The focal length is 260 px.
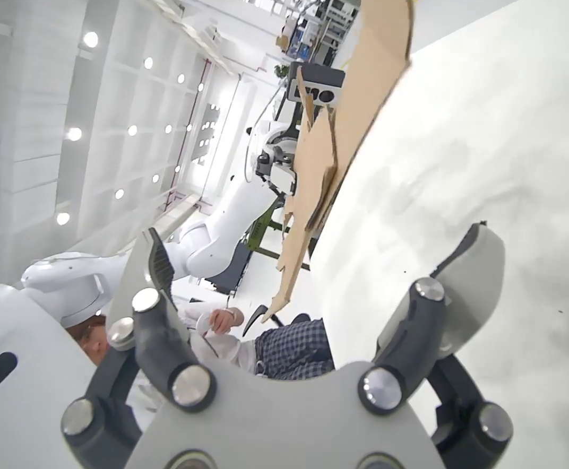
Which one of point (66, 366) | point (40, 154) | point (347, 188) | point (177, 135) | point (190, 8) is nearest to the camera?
point (66, 366)

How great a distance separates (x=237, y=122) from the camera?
6.50 metres

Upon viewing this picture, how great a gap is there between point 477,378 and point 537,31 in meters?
0.35

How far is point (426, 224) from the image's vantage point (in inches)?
12.89

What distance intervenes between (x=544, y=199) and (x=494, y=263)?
0.19m

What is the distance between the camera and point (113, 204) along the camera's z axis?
5368mm

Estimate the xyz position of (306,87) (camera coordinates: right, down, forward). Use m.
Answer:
(0.023, -0.165, 0.270)

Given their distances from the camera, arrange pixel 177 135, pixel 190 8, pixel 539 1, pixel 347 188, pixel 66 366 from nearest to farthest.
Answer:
pixel 539 1, pixel 66 366, pixel 347 188, pixel 190 8, pixel 177 135

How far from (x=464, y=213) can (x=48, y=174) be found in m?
5.40

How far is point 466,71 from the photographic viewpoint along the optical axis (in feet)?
1.05

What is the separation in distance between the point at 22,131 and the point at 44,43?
1.24 metres

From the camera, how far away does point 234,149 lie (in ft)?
21.99

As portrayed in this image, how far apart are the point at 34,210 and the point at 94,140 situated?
1.49 meters

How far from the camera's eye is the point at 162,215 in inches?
265.35

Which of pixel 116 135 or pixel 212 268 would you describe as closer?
pixel 212 268

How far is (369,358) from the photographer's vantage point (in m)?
0.36

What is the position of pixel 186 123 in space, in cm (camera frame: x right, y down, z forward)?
(-265.3, -294.0, 658.3)

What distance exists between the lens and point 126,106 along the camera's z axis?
467.9cm

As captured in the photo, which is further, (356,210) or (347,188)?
(347,188)

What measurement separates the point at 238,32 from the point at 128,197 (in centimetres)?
418.5

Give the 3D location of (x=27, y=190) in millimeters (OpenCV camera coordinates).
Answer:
(-3854, -649, 3674)

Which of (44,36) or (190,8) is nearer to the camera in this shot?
(44,36)

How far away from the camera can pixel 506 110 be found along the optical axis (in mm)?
241
